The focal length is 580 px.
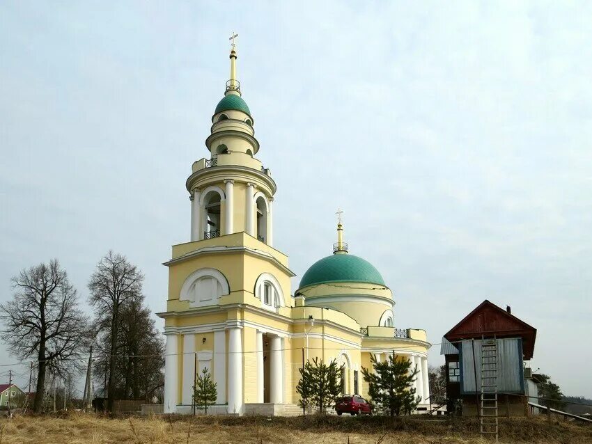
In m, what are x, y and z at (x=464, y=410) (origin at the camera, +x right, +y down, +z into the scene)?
(6.94, 7.77, 23.83)

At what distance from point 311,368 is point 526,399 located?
9748mm

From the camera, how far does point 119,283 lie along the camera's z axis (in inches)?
1665

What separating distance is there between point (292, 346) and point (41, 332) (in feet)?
54.3

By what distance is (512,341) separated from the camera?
23.1 m

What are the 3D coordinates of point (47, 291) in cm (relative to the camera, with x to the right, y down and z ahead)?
(-1649, 465, 3853)

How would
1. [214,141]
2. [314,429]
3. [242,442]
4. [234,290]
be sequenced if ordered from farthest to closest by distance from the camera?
[214,141] > [234,290] > [314,429] > [242,442]

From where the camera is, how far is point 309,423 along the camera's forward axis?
21.8 m

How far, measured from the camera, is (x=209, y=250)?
3145 centimetres

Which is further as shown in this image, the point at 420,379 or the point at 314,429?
the point at 420,379

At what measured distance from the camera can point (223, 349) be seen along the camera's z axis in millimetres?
29875

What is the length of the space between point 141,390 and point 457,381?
2877 centimetres

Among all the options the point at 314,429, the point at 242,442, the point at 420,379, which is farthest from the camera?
the point at 420,379

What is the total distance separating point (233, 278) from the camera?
3081 cm

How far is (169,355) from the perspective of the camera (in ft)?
102

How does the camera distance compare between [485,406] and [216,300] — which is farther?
[216,300]

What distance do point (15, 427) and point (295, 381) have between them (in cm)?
1791

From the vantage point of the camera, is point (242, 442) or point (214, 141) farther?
point (214, 141)

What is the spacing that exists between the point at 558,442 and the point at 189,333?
1951cm

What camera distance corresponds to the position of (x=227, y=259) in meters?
31.3

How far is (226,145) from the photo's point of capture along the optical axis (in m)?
36.2

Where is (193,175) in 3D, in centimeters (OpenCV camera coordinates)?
(-622, -284, 3509)

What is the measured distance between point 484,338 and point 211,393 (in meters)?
12.6
